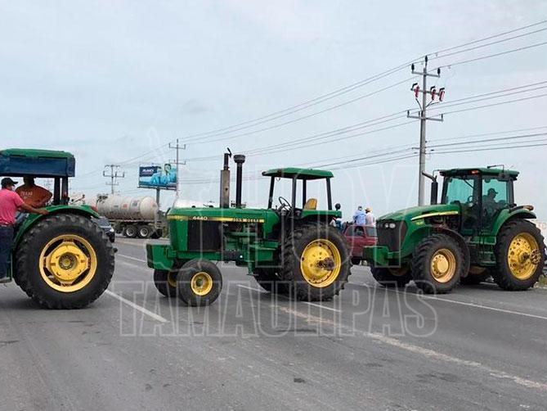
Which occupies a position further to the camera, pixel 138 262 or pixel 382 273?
pixel 138 262

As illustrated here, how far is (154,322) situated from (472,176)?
8.08 metres

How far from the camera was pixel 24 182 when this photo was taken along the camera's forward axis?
9770 mm

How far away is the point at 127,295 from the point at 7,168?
3.11m

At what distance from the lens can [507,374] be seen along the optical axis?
6089mm

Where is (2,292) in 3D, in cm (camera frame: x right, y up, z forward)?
(-478, -154, 1139)

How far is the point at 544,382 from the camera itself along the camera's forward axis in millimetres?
5826

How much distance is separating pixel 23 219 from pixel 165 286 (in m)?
2.54

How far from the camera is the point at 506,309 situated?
1053 centimetres

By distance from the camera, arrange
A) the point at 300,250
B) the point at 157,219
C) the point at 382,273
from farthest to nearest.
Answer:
the point at 157,219, the point at 382,273, the point at 300,250

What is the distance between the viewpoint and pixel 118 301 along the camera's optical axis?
1035 cm

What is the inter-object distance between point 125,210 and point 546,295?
3424 centimetres

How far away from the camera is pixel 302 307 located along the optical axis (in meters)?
10.3

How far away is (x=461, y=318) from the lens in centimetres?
944

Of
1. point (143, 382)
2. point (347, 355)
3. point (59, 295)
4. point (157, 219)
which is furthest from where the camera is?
point (157, 219)

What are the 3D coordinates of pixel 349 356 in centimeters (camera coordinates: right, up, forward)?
(81, -160, 673)

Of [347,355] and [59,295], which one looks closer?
[347,355]

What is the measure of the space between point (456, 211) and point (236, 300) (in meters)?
5.44

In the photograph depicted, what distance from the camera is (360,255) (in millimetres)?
13672

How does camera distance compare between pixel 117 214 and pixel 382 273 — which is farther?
pixel 117 214

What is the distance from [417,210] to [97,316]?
710 cm

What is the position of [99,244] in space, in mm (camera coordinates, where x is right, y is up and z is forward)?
(-2578, -576, 9496)

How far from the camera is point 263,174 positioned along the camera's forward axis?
11504 millimetres
